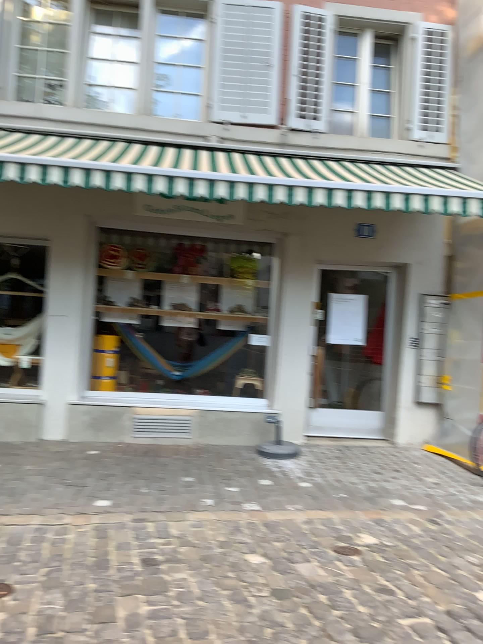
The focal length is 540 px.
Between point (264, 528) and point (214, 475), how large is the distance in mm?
1252

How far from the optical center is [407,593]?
2822 mm

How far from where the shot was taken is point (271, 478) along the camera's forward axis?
15.7 ft

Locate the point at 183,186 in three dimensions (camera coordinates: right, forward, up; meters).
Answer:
(-0.48, 4.55, 1.09)

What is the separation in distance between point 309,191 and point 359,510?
2611 millimetres

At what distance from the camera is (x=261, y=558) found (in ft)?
10.4

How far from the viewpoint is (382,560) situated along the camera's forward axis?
10.5 feet

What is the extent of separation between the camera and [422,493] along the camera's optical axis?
449 cm

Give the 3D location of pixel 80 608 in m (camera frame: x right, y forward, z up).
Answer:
(-0.76, 2.56, -1.40)

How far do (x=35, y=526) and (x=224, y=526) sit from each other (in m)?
1.25

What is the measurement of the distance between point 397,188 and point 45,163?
3.00m

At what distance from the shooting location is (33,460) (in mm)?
4953

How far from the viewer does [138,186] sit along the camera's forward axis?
177 inches

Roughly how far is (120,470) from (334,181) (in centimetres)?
321

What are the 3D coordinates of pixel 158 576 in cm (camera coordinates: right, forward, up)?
(-44, 290, -141)

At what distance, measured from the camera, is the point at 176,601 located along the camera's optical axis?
2643mm

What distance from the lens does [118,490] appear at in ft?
14.0
